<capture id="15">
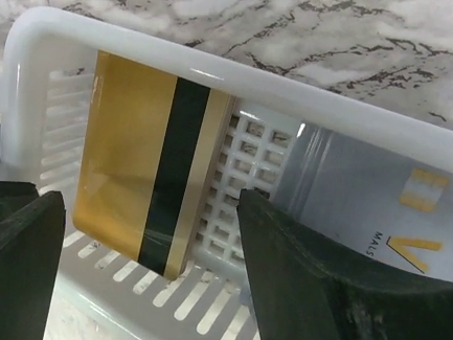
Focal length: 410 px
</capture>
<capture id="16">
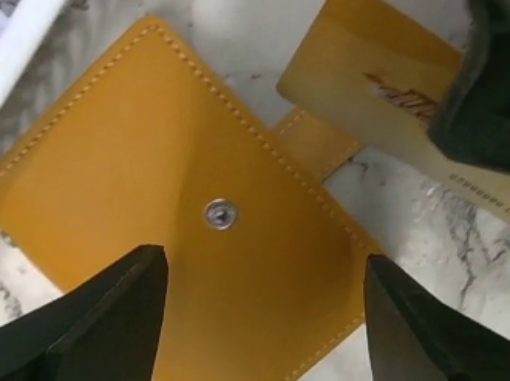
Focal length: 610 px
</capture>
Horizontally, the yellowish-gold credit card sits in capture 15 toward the left.
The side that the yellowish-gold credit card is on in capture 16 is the right.
